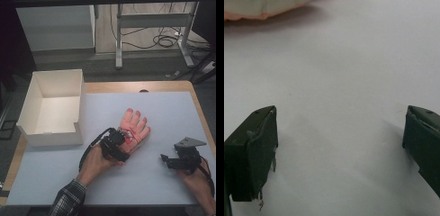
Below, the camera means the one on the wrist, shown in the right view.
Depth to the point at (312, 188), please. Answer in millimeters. 105
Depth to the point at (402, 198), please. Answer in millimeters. 106
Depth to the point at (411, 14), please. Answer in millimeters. 181
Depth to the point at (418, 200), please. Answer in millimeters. 106
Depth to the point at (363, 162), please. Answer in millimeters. 114
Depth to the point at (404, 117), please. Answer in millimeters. 130
